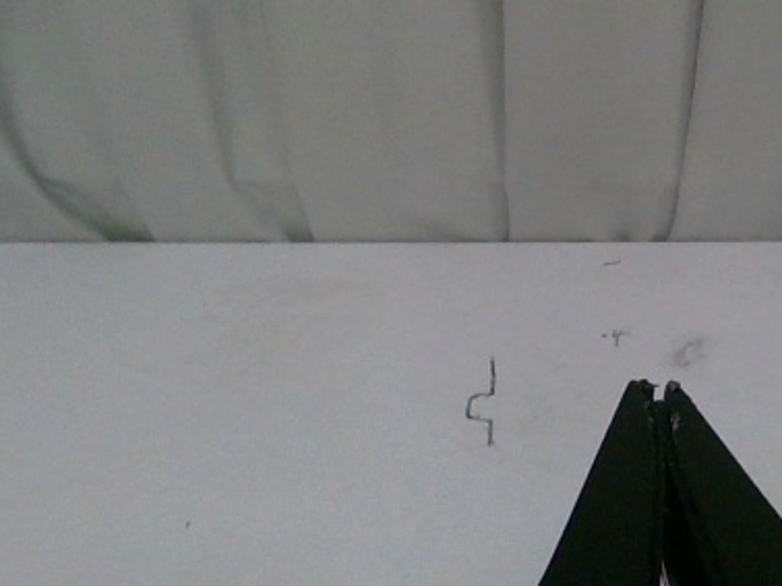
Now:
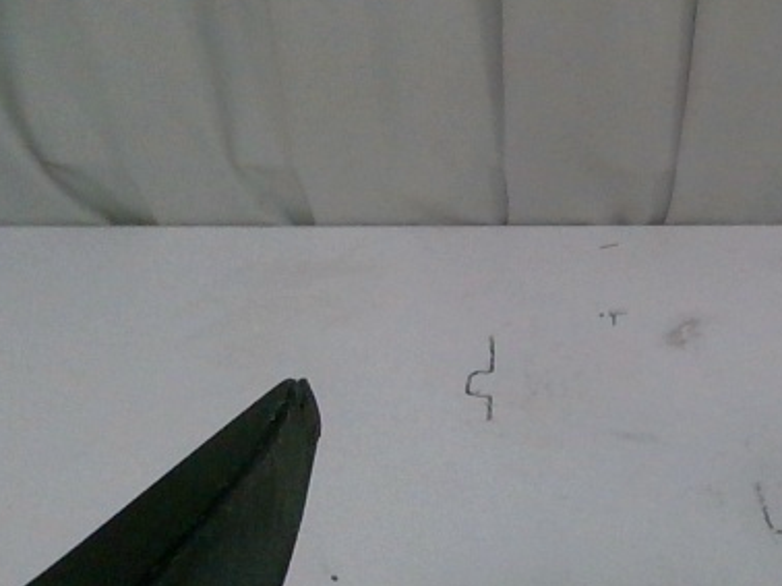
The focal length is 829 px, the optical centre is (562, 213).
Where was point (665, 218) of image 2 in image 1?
[668, 235]
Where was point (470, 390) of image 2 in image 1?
[471, 413]
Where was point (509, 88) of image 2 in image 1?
[511, 104]
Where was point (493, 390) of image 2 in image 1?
[494, 413]
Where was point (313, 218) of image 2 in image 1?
[311, 235]
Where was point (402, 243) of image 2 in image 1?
[401, 260]
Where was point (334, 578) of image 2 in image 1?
out of view
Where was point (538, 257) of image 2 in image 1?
[540, 275]
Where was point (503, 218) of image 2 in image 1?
[504, 235]
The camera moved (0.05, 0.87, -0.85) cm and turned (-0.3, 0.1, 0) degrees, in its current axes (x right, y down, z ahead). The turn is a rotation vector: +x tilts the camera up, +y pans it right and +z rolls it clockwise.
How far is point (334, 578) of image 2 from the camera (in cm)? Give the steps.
Match in image 1: out of view, so can't triangulate
Depth ≈ 36.7 cm
